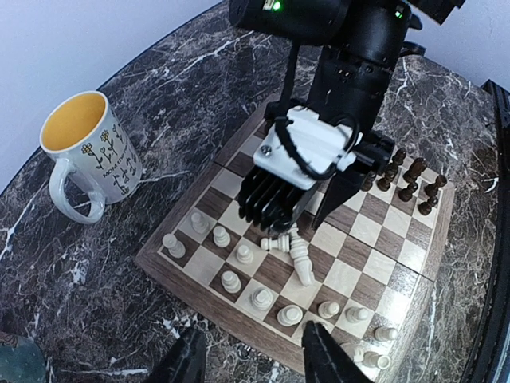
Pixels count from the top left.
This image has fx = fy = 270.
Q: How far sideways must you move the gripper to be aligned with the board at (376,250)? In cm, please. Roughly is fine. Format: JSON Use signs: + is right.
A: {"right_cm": 13}
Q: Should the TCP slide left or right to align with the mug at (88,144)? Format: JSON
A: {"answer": "left"}
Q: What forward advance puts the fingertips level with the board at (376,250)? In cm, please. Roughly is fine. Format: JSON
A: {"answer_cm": 15}
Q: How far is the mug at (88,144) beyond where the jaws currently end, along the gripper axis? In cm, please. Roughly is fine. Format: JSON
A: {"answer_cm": 16}
